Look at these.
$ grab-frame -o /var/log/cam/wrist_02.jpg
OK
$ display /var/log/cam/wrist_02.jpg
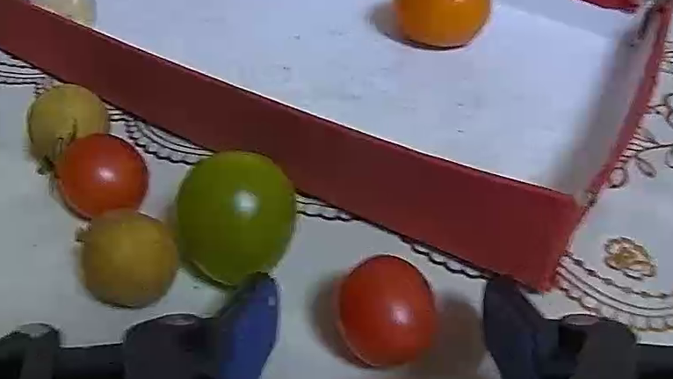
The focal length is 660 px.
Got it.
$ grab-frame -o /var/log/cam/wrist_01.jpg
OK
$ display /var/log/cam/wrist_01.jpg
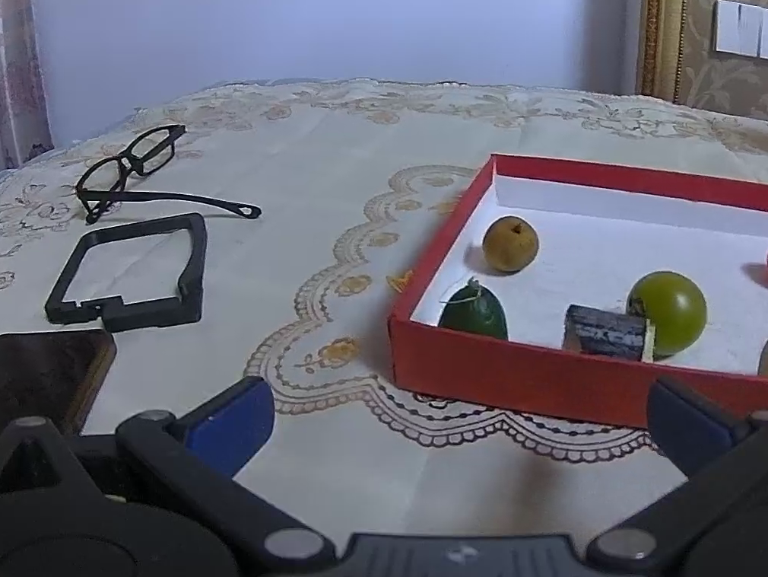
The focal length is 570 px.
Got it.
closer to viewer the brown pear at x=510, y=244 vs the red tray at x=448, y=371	the red tray
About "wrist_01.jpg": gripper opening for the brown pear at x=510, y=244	2.9 cm
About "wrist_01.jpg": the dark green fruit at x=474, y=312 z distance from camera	20.5 cm
